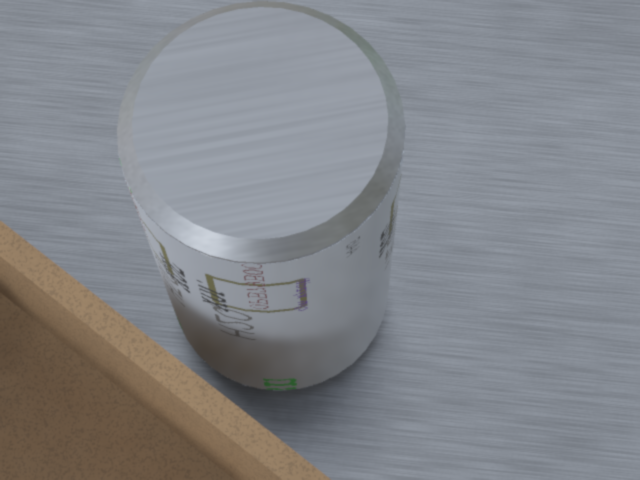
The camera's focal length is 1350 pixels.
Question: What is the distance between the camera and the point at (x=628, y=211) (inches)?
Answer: 16.9 inches.

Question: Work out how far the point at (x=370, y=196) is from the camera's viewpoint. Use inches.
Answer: 11.9 inches.

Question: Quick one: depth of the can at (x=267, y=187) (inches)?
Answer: 11.8 inches.

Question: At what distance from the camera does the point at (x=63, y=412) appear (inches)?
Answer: 15.9 inches.

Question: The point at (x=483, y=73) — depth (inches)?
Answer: 17.6 inches.

